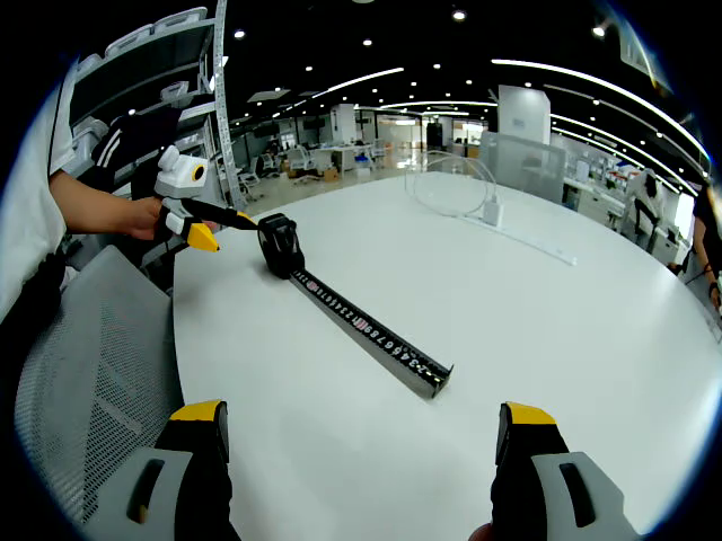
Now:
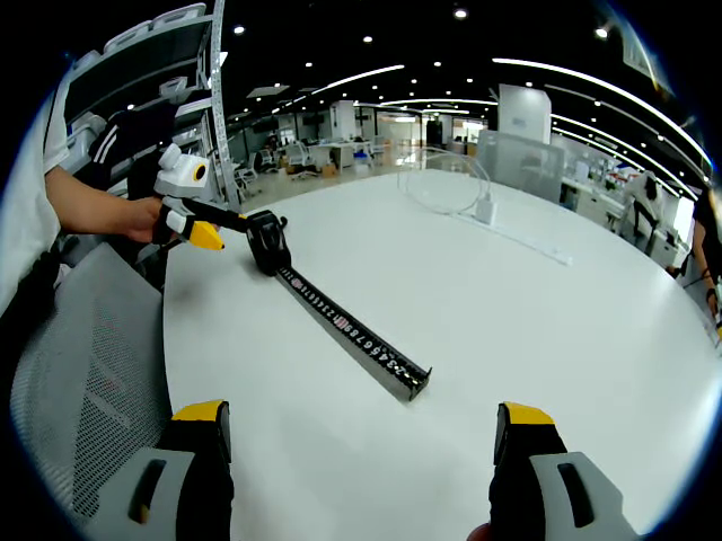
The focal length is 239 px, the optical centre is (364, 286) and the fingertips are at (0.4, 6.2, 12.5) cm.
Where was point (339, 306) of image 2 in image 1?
[357, 307]
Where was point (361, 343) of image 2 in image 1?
[382, 343]
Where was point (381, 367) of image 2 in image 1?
[404, 367]
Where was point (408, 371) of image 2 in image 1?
[431, 369]
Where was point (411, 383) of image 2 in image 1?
[433, 381]
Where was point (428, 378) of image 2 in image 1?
[449, 375]
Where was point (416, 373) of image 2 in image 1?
[438, 371]
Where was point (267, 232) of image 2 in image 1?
[281, 235]
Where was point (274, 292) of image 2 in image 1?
[288, 294]
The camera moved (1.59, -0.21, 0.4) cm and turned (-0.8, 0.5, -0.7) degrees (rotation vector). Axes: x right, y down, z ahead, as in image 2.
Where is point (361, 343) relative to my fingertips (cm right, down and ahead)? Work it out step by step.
Same point in image 1: (382, 343)
Lens distortion: small
Without the rotation = (382, 343) rotated by (0.8, -0.5, 0.7) degrees = (379, 340)
Shift in x = 379 - 361 = 18 px
Pixels from centre = 379 - 364 = 15 px
Depth = (focal length * move right - pixels from centre * move ahead) / shift = (239 * 1.59 - 15 * 0.4) / 18 = (380.01 - 6) / 18 = 374.01 / 18 = 20.8 cm
Right of the camera = (x - centre x) * depth / focal length = (361 - 364) * 20.8 / 239 = -0.3 cm
Down from the camera = (y - centre y) * depth / focal length = (343 - 286) * 20.8 / 239 = 5.0 cm
From the fingertips = (right, down, depth) - fingertips = (-0.3, 5.0, 20.8) - (0.4, 6.2, 12.5) = (-0.7, -1.2, 8.3) cm
Would closing now pinch that exact spot? no
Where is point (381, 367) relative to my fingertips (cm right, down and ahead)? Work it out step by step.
Same point in image 1: (404, 367)
Lens distortion: small
Without the rotation = (404, 367) rotated by (0.8, -0.5, 0.7) degrees = (401, 364)
Shift in x = 401 - 381 = 20 px
Pixels from centre = 401 - 364 = 37 px
Depth = (focal length * move right - pixels from centre * move ahead) / shift = (239 * 1.59 - 37 * 0.4) / 20 = (380.01 - 14.8) / 20 = 365.21 / 20 = 18.3 cm
Right of the camera ≈ 1.3 cm
Down from the camera ≈ 6.4 cm
From the fingertips = (right, down, depth) - fingertips = (1.3, 6.4, 18.3) - (0.4, 6.2, 12.5) = (0.9, 0.2, 5.8) cm
Would closing now pinch that exact spot? no
